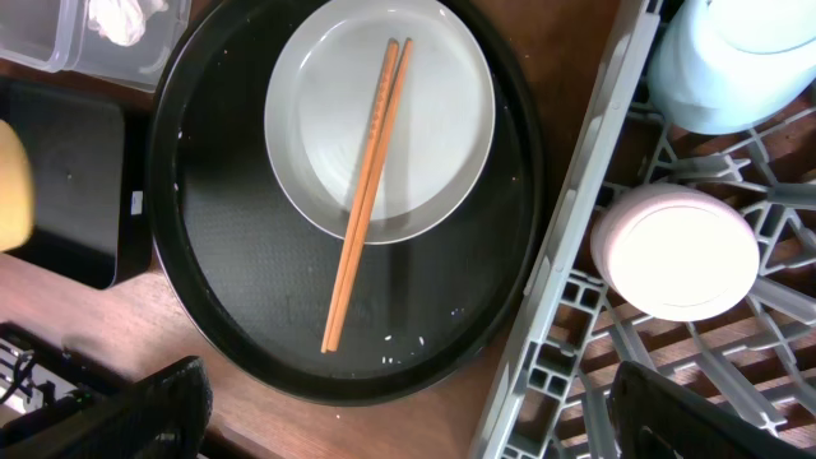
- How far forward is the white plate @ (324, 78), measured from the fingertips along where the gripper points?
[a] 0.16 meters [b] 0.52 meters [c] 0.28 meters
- [c] 0.28 meters
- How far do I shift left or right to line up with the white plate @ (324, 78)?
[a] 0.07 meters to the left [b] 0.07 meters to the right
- [a] 0.07 meters to the left
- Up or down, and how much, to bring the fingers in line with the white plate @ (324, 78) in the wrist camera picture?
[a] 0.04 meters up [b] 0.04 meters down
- [a] 0.04 meters up
